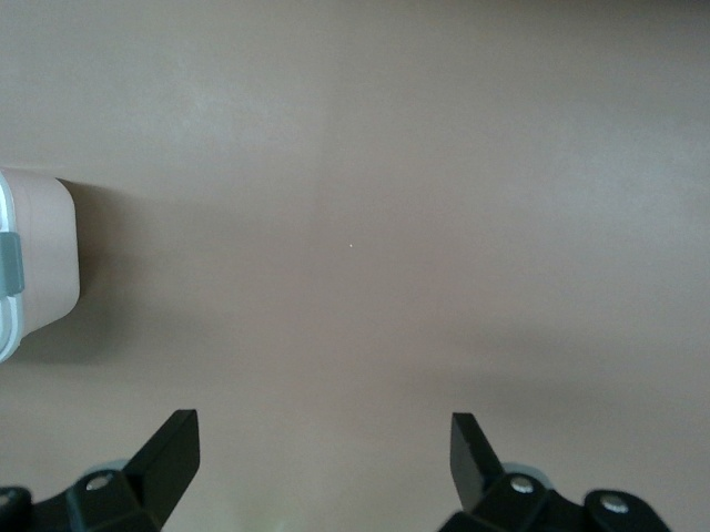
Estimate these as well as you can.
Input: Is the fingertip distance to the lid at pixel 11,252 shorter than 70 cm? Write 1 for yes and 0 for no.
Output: 1
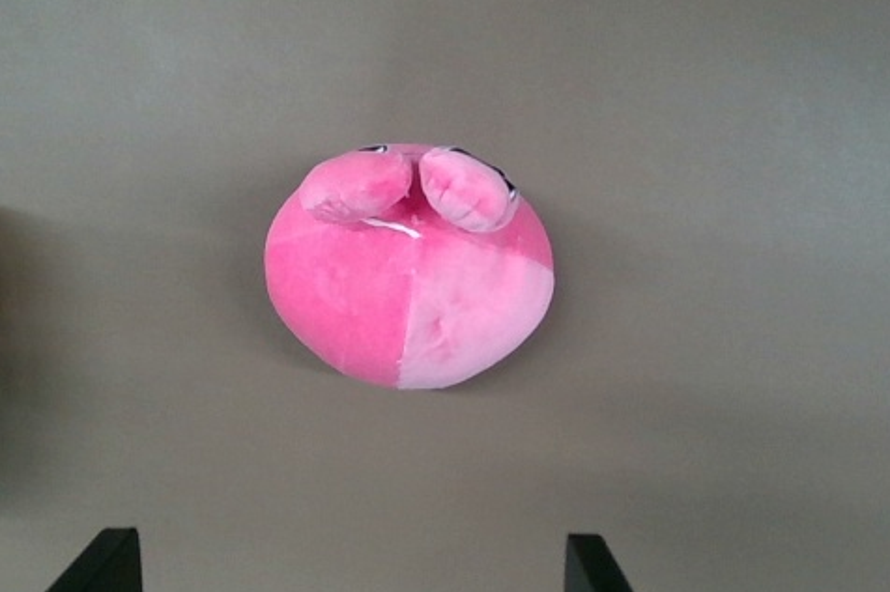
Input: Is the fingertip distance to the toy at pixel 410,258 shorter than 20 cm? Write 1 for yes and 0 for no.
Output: 0
